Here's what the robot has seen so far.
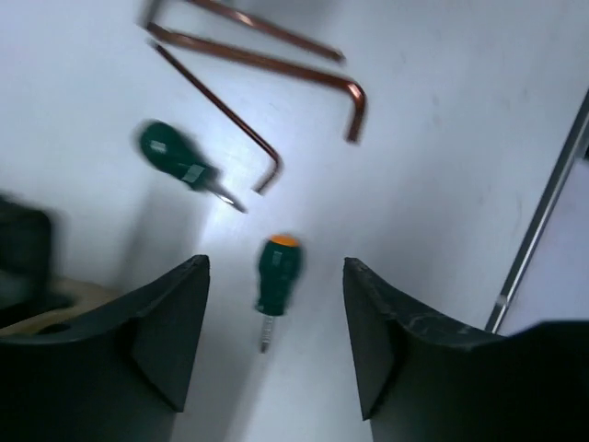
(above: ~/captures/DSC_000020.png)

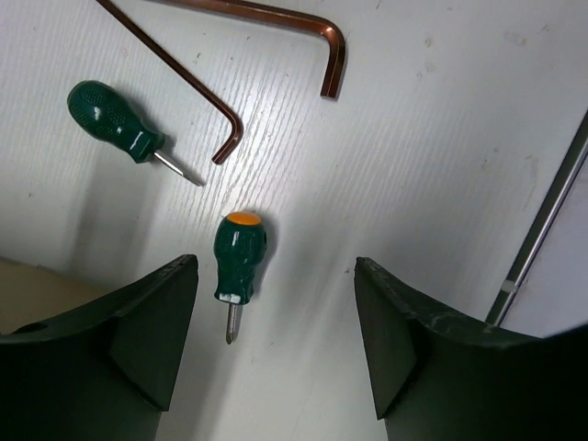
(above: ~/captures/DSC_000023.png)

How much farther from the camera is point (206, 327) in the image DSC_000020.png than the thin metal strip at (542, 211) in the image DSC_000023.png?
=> 68 millimetres
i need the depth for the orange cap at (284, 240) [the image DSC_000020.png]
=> 270 millimetres
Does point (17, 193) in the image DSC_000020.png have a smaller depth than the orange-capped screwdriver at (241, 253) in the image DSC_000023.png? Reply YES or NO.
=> NO
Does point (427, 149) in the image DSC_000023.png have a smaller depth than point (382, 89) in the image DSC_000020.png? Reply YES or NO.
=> YES
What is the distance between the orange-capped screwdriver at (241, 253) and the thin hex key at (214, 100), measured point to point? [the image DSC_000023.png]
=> 104 millimetres
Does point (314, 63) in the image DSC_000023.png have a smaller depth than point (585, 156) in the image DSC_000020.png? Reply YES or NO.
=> YES
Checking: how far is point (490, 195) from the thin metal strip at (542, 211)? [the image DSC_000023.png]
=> 35 millimetres
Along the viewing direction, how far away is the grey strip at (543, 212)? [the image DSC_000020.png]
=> 284 millimetres
